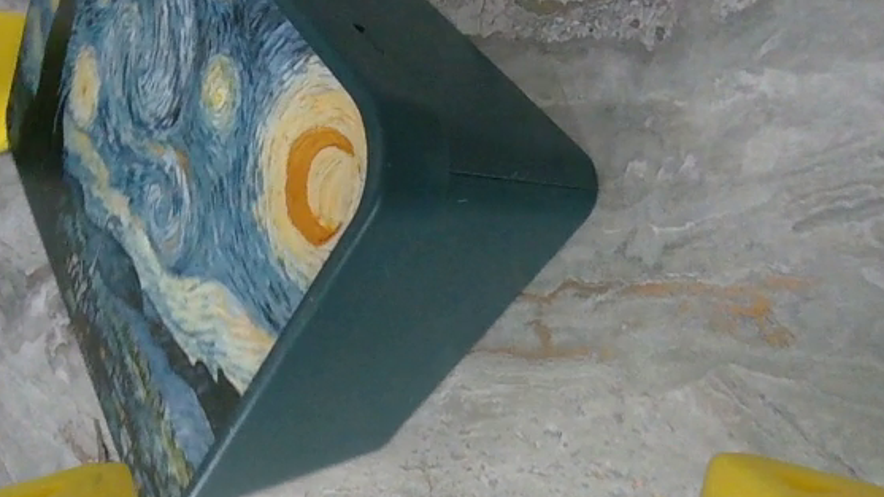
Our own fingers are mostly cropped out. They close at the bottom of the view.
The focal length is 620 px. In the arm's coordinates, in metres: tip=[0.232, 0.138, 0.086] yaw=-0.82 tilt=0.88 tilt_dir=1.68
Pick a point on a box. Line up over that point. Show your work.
Box: pixel (222, 143)
Where the gripper would land: (630, 409)
Offset right in the image ≈ -0.046 m
Offset up in the image ≈ 0.058 m
Image right, in the arm's axes = (cos(yaw), sin(yaw)) = (cos(-0.82), sin(-0.82)) = (0.682, -0.731)
Image up, in the arm's axes = (-sin(yaw), cos(yaw)) = (0.731, 0.682)
Move = offset right × image right + offset up × image up = -0.046 × (0.682, -0.731) + 0.058 × (0.731, 0.682) = (0.011, 0.073) m
Goal = tip + move = (0.232, 0.138) + (0.011, 0.073) = (0.243, 0.211) m
Distance to move = √(0.011² + 0.073²) = 0.074 m
Lined up before moving (within 0.02 m)? 0.074 ≥ 0.02, so no
